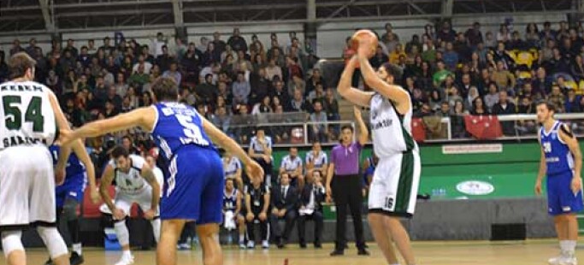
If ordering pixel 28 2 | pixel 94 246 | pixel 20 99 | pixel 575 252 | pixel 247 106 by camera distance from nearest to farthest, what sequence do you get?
pixel 20 99, pixel 575 252, pixel 94 246, pixel 247 106, pixel 28 2

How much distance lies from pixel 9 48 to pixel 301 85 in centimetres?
1240

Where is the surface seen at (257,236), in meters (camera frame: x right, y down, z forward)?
(-0.75, 2.26, 17.25)

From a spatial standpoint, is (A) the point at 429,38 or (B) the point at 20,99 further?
(A) the point at 429,38

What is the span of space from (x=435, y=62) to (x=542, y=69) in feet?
10.9

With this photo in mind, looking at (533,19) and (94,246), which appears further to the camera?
(533,19)

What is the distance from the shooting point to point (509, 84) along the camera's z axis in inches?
974

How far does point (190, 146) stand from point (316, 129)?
15641 millimetres

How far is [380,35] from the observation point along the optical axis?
30014 millimetres

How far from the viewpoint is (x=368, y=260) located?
11829 mm

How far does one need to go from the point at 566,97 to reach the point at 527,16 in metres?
8.21

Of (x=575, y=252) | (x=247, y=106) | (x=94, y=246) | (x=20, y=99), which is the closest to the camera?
(x=20, y=99)

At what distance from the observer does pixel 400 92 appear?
753 cm

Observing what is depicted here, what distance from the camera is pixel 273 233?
17809mm

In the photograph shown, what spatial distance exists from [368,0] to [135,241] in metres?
15.3

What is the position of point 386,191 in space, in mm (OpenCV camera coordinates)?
(875, 557, 7574)

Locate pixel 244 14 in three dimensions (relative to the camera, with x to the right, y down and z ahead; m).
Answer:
(-1.79, -4.43, 30.06)

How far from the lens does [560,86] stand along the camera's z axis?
2331cm

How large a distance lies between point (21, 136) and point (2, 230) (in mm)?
722

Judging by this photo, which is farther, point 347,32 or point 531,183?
point 347,32

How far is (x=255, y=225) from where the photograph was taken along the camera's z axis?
688 inches

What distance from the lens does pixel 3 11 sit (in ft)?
93.6

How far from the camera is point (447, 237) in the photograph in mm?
18893
